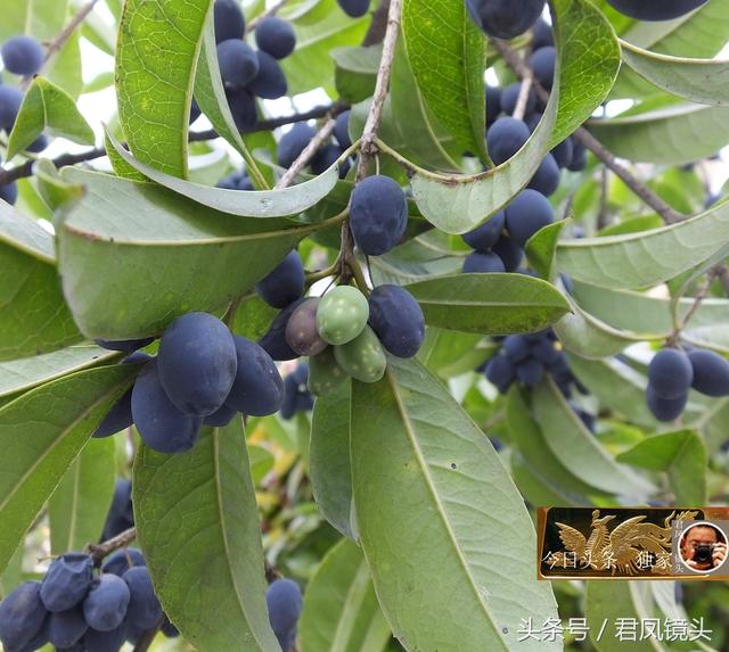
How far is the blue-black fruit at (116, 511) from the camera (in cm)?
33.8
